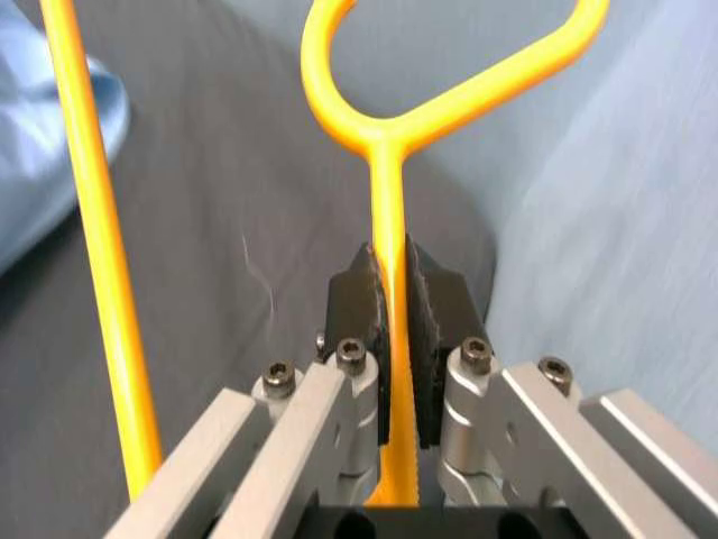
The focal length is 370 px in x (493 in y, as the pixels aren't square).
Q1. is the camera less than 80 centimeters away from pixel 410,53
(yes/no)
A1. Yes.

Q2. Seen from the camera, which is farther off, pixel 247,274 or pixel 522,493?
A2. pixel 247,274

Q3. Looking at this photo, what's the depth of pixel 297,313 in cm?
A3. 30.0

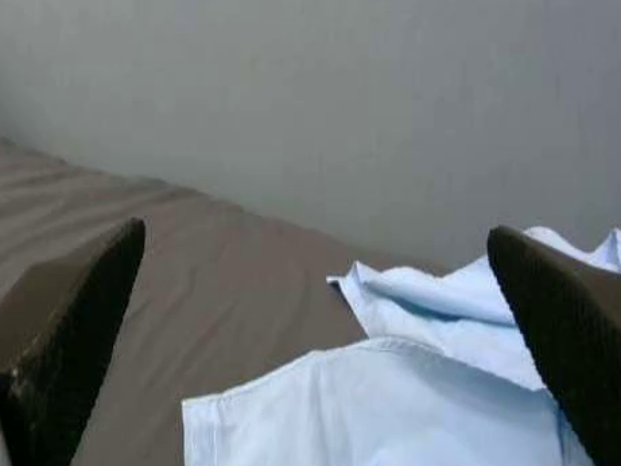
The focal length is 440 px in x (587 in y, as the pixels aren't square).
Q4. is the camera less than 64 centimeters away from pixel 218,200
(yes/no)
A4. No.

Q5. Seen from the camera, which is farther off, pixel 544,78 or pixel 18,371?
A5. pixel 544,78

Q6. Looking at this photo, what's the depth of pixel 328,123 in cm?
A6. 73.4

